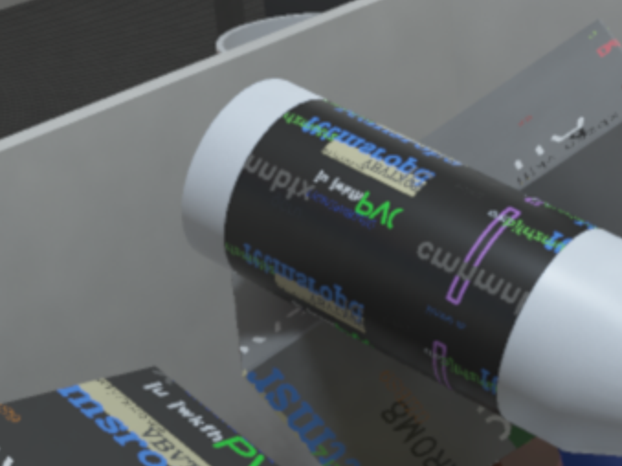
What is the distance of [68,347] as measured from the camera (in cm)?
50.8

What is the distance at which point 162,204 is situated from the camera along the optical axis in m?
0.528

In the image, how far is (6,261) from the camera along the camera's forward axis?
0.483 m

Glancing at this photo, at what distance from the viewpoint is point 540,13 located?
0.605 meters

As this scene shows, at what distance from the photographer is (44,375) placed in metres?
0.502

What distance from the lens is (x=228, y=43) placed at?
0.871m

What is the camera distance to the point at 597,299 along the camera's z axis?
1.335 ft

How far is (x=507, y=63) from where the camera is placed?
0.622 meters
